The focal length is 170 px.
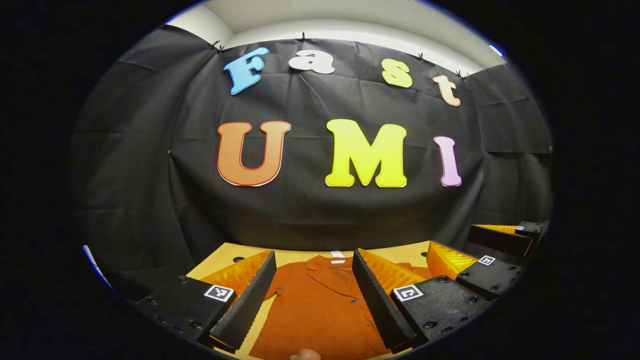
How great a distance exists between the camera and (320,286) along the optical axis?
0.425m

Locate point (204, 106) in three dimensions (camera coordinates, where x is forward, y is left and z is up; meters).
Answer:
(0.591, 0.565, 0.418)

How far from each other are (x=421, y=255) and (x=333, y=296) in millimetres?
481

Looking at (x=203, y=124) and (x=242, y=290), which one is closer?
(x=242, y=290)

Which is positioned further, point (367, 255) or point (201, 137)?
point (201, 137)

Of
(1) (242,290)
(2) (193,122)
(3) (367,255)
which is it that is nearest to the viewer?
(1) (242,290)

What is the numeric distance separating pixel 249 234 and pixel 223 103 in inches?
27.82

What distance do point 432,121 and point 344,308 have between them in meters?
1.003

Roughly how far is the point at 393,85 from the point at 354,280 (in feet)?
3.339

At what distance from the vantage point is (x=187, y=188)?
0.581 m

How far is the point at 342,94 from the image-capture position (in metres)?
0.657

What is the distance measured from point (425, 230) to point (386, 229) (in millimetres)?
252

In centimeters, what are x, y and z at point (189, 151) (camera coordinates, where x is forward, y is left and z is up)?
(57.1, 58.9, 15.3)

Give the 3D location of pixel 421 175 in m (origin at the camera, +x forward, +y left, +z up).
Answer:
(0.661, -0.469, 0.028)

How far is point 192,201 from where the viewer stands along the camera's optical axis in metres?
0.591

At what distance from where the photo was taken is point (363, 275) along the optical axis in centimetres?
10.4

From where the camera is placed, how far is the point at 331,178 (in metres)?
0.637

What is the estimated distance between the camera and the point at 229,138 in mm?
612

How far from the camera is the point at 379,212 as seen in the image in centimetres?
64.8

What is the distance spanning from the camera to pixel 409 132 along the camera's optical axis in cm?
67.0

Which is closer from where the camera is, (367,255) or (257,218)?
(367,255)

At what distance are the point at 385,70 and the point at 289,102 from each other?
59.4cm

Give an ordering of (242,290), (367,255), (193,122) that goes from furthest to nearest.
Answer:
1. (193,122)
2. (367,255)
3. (242,290)
